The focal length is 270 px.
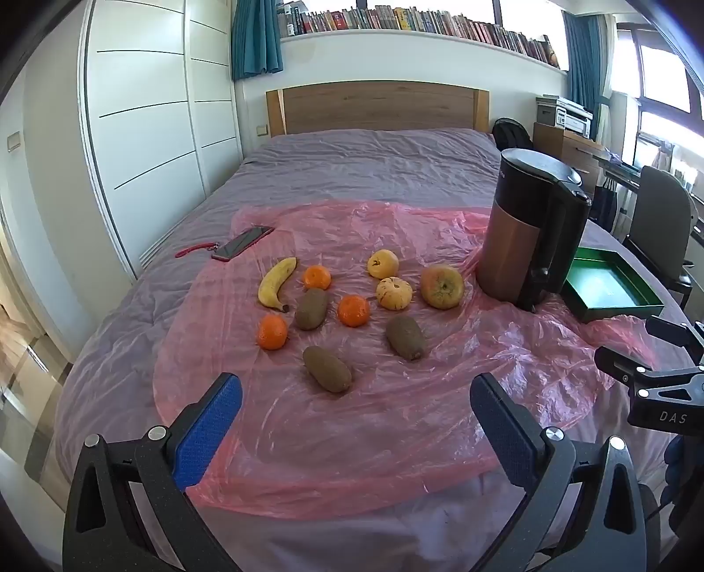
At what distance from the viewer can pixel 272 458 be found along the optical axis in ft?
0.730

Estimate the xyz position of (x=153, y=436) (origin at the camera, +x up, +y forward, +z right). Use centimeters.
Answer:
(-4.4, 5.9, -6.3)

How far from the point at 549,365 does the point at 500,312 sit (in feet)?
0.359

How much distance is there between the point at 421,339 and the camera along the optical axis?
12.84 inches

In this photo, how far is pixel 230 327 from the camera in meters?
0.371

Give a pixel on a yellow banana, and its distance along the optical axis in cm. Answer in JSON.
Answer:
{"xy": [276, 282], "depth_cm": 44.1}

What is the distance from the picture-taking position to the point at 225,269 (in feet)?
1.579

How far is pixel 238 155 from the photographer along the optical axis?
64.95 inches

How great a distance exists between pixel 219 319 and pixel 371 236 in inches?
12.64

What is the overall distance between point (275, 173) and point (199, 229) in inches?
20.21

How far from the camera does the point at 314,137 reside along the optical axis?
138.3cm

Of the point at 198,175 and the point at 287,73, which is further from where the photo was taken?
the point at 287,73

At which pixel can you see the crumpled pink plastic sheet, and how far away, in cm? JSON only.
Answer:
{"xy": [396, 409], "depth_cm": 26.1}

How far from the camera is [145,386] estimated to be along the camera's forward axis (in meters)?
0.292

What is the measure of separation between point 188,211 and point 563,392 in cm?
150.5

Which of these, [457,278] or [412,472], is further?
[457,278]

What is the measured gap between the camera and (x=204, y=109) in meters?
1.099

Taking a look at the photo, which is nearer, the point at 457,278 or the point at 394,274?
the point at 457,278

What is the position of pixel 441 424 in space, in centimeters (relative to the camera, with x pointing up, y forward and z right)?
(-12.9, 24.1, 9.0)
